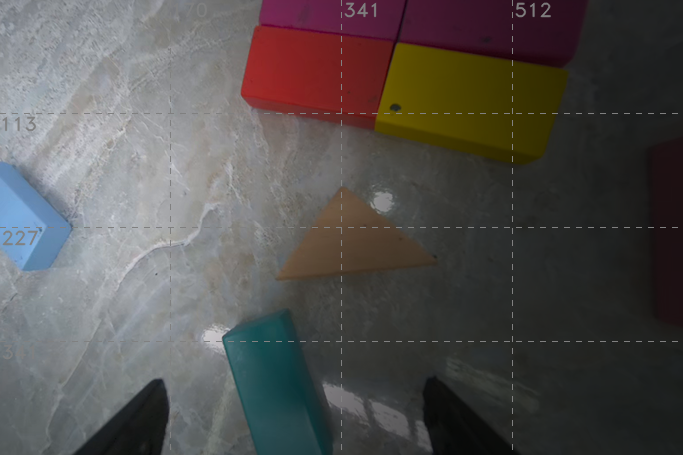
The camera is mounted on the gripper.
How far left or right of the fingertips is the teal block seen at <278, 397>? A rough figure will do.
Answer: Left: 1 centimeter
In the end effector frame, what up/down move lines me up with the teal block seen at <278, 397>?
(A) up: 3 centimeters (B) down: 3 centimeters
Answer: (B) down: 3 centimeters
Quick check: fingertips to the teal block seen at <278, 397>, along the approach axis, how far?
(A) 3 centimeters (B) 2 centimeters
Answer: (B) 2 centimeters
